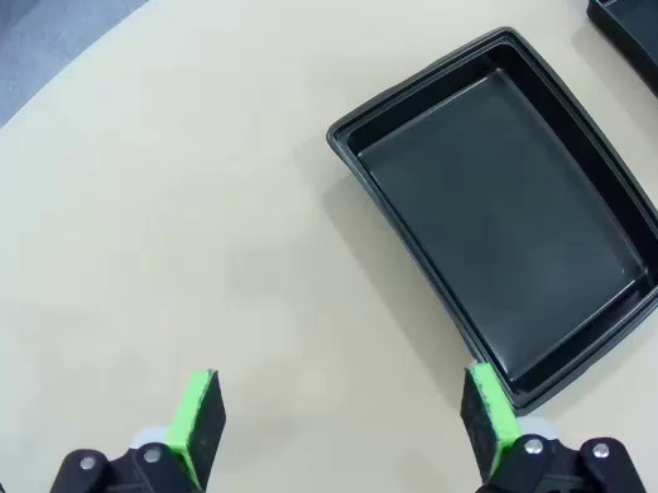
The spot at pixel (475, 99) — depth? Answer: 10.6 in
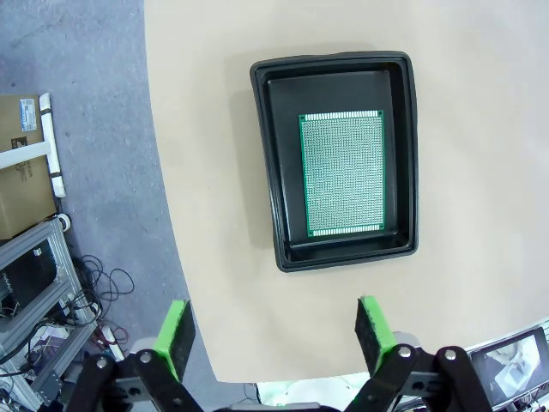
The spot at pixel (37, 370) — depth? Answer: 41.2 in
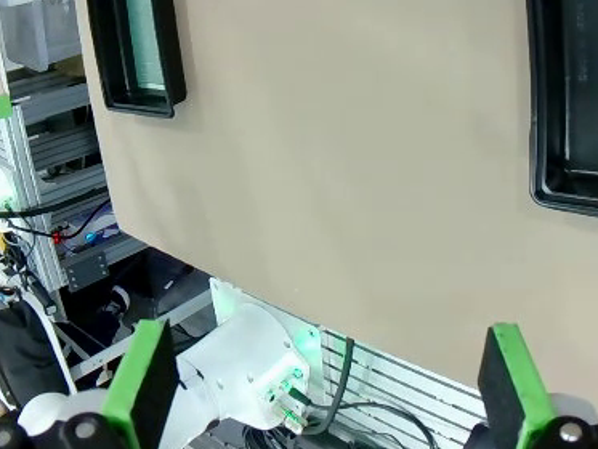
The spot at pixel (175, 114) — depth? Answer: 23.3 in
